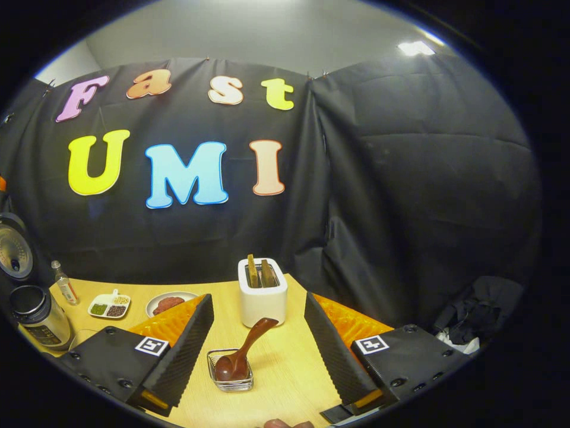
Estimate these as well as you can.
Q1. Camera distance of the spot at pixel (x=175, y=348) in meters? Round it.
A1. 0.06

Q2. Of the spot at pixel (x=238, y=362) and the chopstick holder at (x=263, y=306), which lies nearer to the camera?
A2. spot at pixel (x=238, y=362)

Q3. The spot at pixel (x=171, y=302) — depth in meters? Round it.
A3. 0.48

